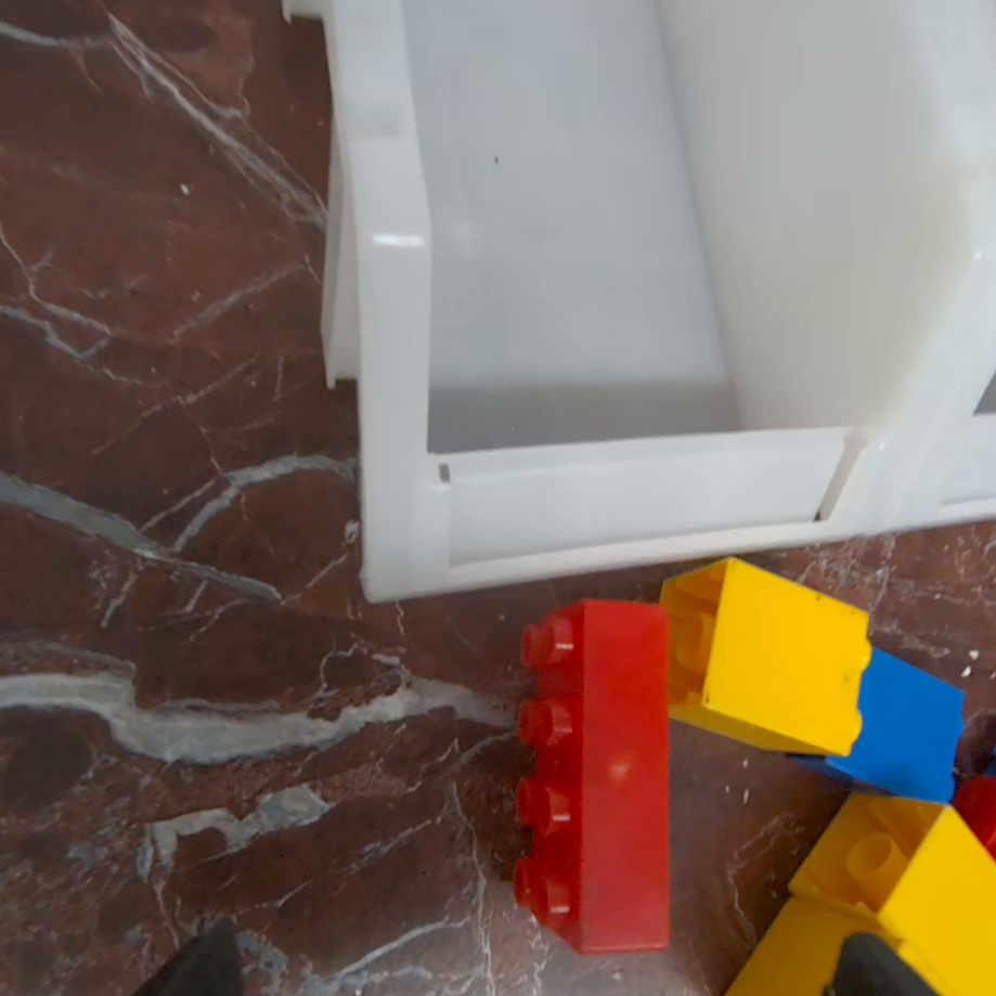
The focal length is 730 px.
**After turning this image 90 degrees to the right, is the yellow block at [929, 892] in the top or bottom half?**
bottom

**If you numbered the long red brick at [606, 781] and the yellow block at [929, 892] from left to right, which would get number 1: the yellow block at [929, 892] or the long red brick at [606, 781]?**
the long red brick

